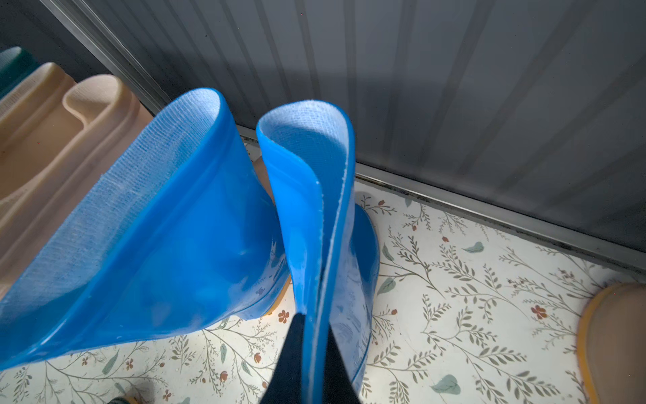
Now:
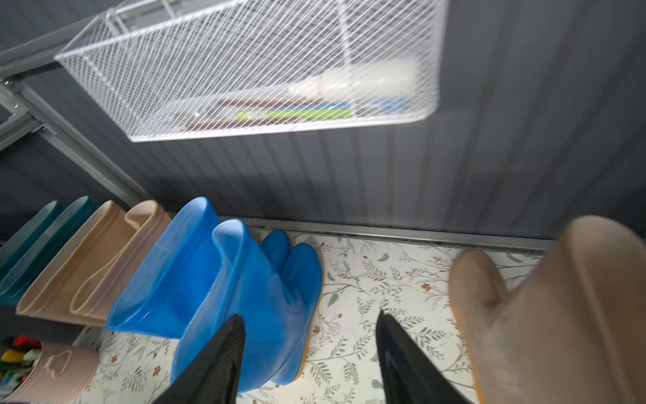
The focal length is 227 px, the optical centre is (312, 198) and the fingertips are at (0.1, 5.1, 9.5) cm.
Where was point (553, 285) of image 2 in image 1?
out of view
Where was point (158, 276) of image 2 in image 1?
[112, 245]
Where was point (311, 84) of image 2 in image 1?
out of view
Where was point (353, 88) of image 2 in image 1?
out of view
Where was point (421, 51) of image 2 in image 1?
out of view
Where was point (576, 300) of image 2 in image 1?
out of view
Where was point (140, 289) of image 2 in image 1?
[70, 268]
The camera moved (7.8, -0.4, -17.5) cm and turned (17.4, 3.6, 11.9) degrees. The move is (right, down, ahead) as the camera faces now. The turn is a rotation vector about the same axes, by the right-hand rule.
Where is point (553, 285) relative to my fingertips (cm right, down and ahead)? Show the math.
In image 1: out of view, so can't triangulate
Estimated depth ≈ 18.0 cm
Right of the camera ≈ 19.2 cm
Down from the camera ≈ 6.5 cm
Offset = (right, down, depth) − fingertips = (19.2, 6.5, 18.0) − (0.1, 5.1, 9.5) = (19.1, 1.4, 8.5) cm
Would closing now pinch that exact spot? no
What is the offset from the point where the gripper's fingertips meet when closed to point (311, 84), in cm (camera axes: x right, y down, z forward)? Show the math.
In image 1: out of view, so can't triangulate
Estimated depth ≈ 23.0 cm
Right of the camera ≈ -0.1 cm
Down from the camera ≈ -10.8 cm
Offset = (right, down, depth) − fingertips = (-0.1, -10.8, 23.0) − (0.1, 5.1, 9.5) = (-0.2, -15.9, 13.5) cm
Would closing now pinch that exact spot? no
